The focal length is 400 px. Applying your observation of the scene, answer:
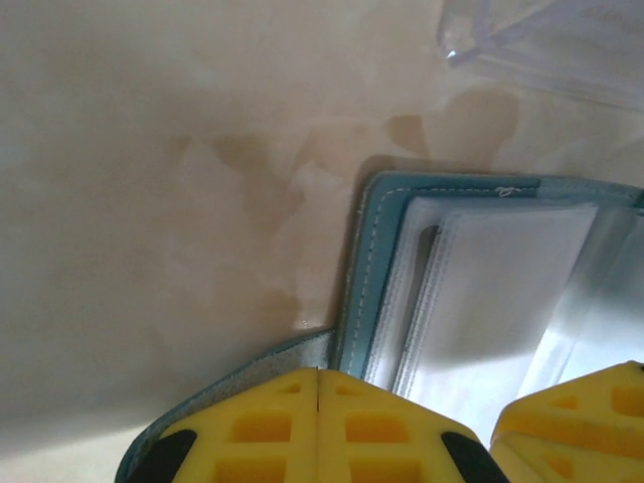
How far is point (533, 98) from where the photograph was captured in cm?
9.8

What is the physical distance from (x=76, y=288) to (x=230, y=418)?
0.035 m

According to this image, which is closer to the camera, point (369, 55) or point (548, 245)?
point (369, 55)

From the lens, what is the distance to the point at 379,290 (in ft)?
0.306

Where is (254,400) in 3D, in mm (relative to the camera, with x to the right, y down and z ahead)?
(-12, 30, 75)

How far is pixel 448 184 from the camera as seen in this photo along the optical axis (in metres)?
0.093

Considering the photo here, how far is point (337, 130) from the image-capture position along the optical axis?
0.256ft

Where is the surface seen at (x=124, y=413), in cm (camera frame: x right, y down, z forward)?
(-4.1, 3.6, 8.3)

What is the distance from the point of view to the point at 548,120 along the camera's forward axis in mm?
104

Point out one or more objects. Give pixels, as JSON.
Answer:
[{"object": "clear plastic tray", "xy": [564, 51]}]

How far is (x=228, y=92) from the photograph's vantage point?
0.217ft

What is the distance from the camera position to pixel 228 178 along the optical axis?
0.238 feet

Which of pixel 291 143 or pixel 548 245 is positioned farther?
pixel 548 245

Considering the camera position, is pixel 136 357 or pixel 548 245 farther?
pixel 548 245

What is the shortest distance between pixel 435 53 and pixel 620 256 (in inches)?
3.99

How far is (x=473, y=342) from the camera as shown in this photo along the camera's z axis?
0.112 meters

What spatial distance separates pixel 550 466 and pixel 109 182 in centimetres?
9.6

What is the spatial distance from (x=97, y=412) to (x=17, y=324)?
26 millimetres
